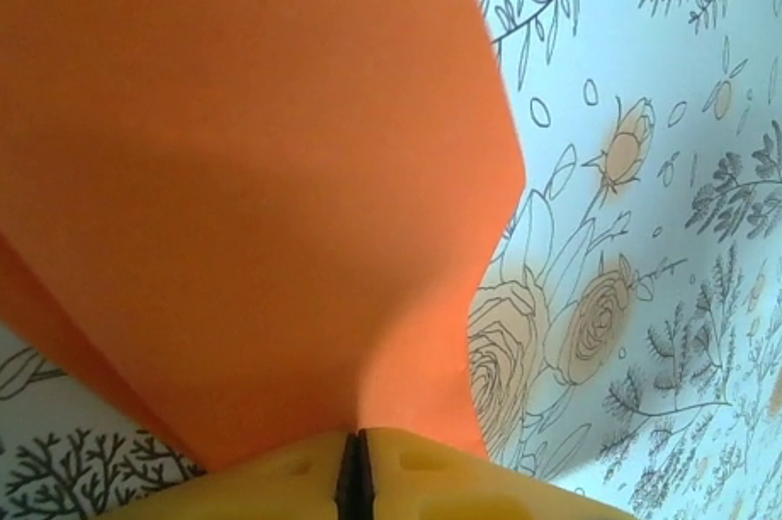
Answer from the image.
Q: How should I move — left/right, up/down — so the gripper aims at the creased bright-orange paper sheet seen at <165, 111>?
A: Left 0.018 m, then up 0.054 m
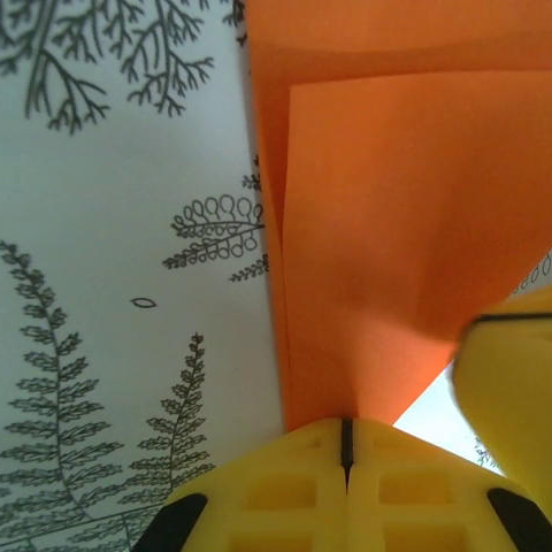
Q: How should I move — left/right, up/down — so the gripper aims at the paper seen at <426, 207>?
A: Right 0.014 m, then up 0.048 m
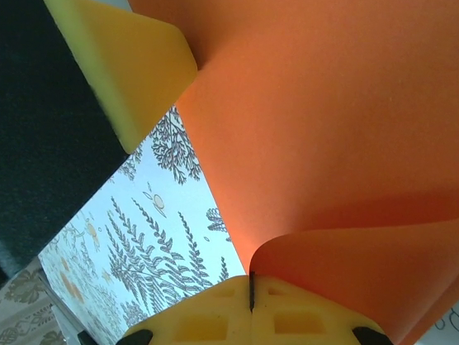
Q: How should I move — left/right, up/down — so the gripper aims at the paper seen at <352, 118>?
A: Right 0.023 m, then up 0.051 m
